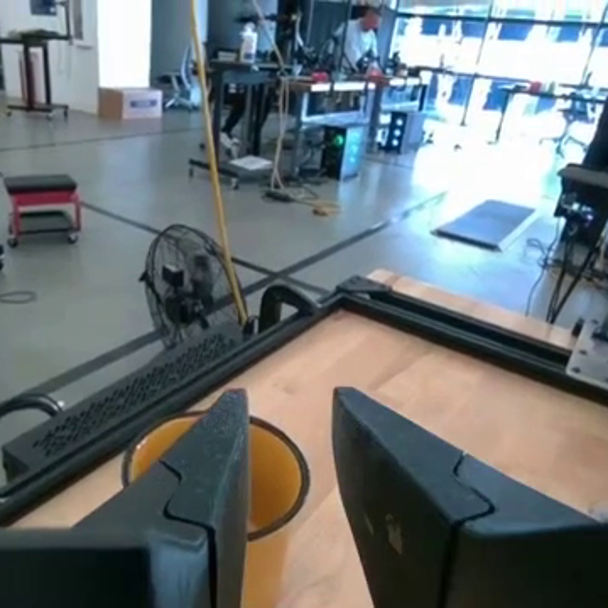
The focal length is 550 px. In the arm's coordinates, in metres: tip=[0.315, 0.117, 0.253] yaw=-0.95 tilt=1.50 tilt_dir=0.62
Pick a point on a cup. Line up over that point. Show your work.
Cup: at (277, 461)
Where the gripper would land: below the picture
Gap right in the picture ≈ 0.035 m
Gap up in the picture ≈ 0.198 m
Picture right, in the arm's axes = (cos(yaw), sin(yaw)) = (cos(-0.95), sin(-0.95)) = (0.582, -0.813)
Picture up, in the arm's axes = (-sin(yaw), cos(yaw)) = (0.813, 0.582)
Move = gap right · picture right + gap up · picture up = 0.035 · (0.582, -0.813) + 0.198 · (0.813, 0.582) = (0.181, 0.087) m
Goal = tip + move = (0.315, 0.117) + (0.181, 0.087) = (0.496, 0.204) m
Length of the move = √(0.181² + 0.087²) = 0.201 m
Lined up before the move (within 0.02 m)? 0.201 ≥ 0.02, so no
